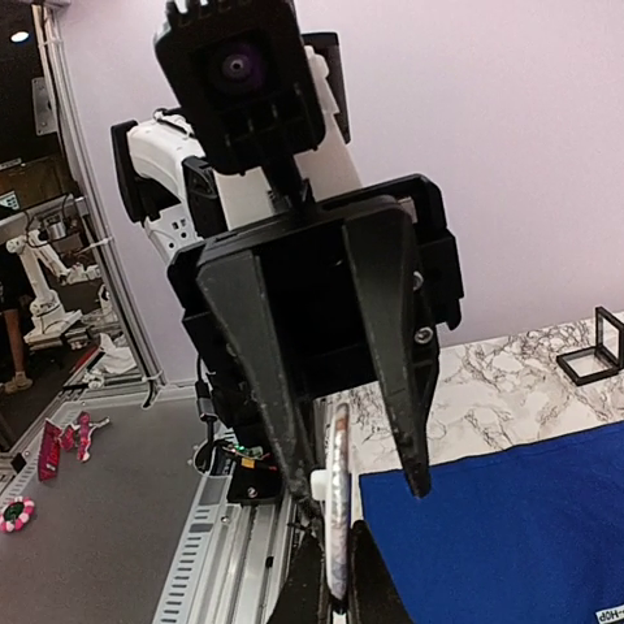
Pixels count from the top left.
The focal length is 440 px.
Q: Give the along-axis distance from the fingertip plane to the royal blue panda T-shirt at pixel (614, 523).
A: about 15 centimeters
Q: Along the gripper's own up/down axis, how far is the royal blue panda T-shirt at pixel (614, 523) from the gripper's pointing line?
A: down: 23 centimeters
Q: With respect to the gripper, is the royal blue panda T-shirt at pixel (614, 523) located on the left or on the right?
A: right
